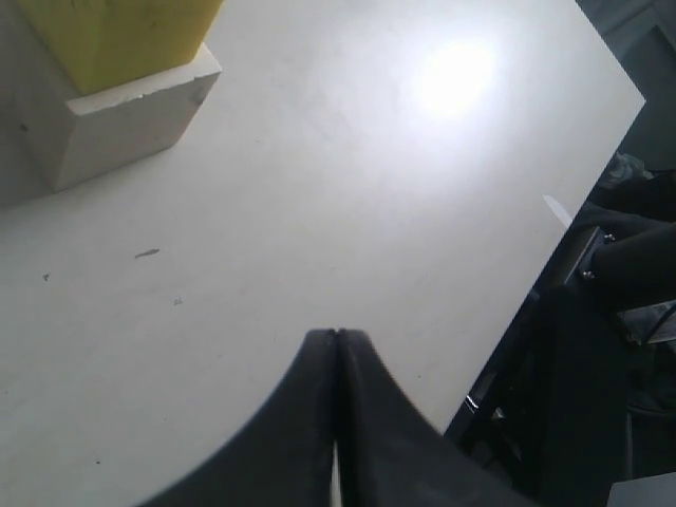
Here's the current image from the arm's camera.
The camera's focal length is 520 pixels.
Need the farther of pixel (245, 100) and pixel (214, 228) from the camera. pixel (245, 100)
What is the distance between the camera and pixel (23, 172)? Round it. About 28 centimetres.
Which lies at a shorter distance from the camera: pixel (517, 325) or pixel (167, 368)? Looks like pixel (167, 368).
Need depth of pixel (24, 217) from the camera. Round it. Around 27 centimetres.
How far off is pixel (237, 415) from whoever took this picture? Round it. Estimated at 29 centimetres.
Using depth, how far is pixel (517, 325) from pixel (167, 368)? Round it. They're about 31 centimetres apart.
